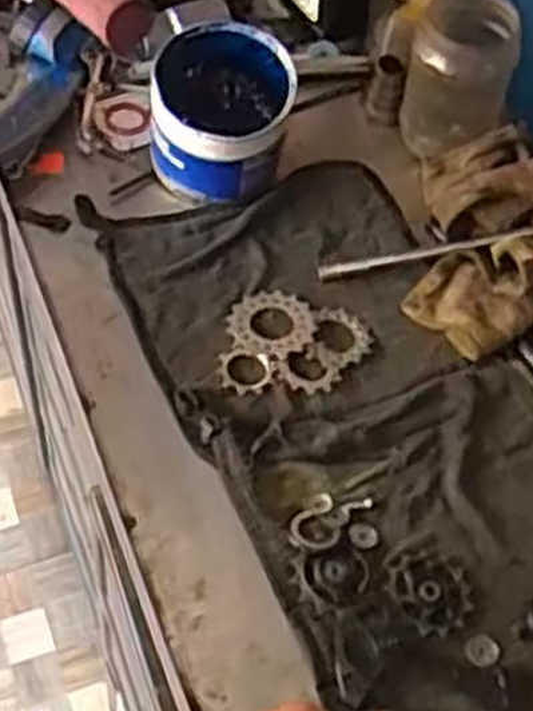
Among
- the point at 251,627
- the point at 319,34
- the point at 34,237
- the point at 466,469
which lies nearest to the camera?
the point at 251,627

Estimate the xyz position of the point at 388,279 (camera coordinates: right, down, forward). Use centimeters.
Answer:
(8.6, -5.4, 73.1)

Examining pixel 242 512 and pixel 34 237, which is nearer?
pixel 242 512

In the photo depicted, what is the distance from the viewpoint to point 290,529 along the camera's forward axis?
62.0cm

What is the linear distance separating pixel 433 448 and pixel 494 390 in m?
0.060

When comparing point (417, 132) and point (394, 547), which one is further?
point (417, 132)

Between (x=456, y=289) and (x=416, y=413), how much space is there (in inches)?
3.98

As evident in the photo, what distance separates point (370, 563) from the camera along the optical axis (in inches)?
24.10

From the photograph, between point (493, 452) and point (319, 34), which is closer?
point (493, 452)

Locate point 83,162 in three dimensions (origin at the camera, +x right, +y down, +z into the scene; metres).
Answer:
(-0.139, -0.147, 0.768)

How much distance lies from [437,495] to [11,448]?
1.053 metres

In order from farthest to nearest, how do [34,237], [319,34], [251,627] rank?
[319,34] > [34,237] > [251,627]

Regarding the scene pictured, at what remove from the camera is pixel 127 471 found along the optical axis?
0.643 metres

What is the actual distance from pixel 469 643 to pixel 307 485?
0.431 feet

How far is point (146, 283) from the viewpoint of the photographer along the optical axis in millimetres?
715

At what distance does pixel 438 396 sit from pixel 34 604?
37.45 inches

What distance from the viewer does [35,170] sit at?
2.482 ft

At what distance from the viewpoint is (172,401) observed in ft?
2.167

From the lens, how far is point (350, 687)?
1.871 feet

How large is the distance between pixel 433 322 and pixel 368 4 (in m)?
0.290

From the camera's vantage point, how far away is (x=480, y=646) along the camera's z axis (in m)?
0.591

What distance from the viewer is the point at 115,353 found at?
2.241 feet

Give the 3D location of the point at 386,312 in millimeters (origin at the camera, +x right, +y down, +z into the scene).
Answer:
(84, -30, 717)
